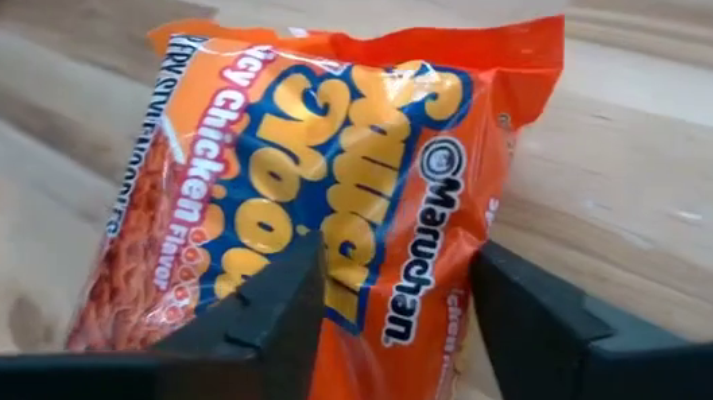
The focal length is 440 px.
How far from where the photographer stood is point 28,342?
0.174 metres

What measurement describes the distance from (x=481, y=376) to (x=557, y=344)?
55 mm

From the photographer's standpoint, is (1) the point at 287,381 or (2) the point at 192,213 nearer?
(1) the point at 287,381

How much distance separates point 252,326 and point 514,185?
0.089m

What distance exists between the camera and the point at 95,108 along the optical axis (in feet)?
0.640

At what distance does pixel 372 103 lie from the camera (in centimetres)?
10.0

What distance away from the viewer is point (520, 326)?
79 millimetres

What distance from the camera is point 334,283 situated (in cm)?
9.9

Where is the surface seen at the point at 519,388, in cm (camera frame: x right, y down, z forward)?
(3.0, 3.5, 8.1)

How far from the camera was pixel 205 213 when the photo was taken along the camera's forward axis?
10.9 cm

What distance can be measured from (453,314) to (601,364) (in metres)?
0.042

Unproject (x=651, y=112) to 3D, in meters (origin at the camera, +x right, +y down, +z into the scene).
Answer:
(0.081, -0.024, 0.118)

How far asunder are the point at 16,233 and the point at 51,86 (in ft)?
0.237

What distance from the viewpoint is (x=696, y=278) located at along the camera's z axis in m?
0.106

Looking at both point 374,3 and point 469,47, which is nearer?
point 469,47

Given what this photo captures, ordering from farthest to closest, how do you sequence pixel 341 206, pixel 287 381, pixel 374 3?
pixel 374 3
pixel 341 206
pixel 287 381

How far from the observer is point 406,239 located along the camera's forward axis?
0.317 ft

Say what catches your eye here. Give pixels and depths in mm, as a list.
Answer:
- orange packet (321,143): 103 mm
